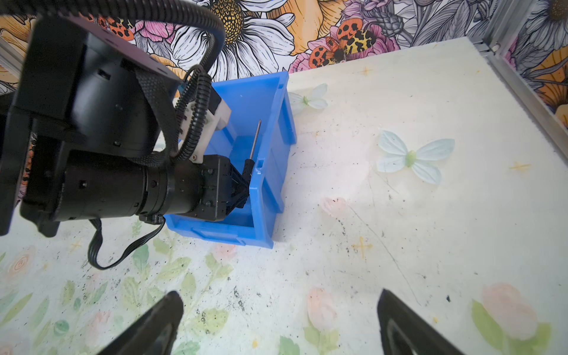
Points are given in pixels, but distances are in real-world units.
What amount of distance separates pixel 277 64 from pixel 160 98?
1.552ft

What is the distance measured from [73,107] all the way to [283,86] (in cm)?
24.1

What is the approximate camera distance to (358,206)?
292 mm

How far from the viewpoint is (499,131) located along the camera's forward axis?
295 millimetres

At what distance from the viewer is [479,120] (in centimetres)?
31.2

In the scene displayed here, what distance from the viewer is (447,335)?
0.659ft

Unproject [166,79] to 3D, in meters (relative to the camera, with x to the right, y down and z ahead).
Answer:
(-0.071, -0.064, 0.125)

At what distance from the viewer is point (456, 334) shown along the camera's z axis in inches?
7.86

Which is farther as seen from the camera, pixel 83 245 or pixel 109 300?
pixel 83 245

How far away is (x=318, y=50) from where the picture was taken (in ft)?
1.587

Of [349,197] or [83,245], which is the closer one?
[349,197]

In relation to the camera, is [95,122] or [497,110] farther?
[497,110]

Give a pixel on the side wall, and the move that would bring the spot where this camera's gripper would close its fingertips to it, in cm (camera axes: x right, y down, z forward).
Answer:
[270, 190], offset (-1.0, -4.6, 16.7)

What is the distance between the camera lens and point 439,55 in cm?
40.5

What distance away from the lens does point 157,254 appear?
33.8 cm

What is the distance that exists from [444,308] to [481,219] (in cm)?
11.6

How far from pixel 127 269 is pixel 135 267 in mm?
17

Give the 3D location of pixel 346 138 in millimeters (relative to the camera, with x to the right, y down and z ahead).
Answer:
(124, -82, 360)
